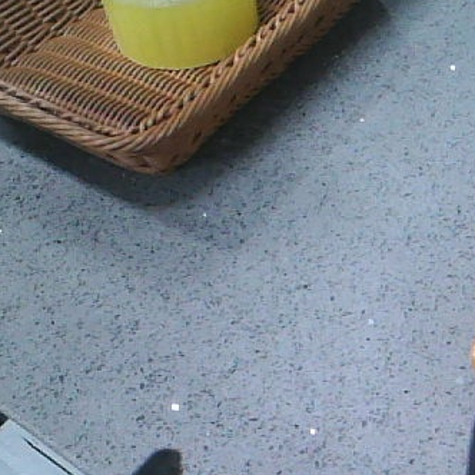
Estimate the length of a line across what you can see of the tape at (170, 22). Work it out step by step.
Actual span ≈ 10.4 cm
Edge pixels: (109, 22), (256, 22)
Span in the image = 256 - 109 = 147 px
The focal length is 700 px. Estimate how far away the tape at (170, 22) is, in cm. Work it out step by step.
Depth = focal length · actual span / span in the image = 700 · 10.4 / 147 = 49.5 cm
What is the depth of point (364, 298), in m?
0.397
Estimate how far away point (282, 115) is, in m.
0.497
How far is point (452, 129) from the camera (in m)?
0.475
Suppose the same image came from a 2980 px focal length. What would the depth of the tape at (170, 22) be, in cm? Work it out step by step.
Depth = focal length · actual span / span in the image = 2980 · 10.4 / 147 = 210.8 cm
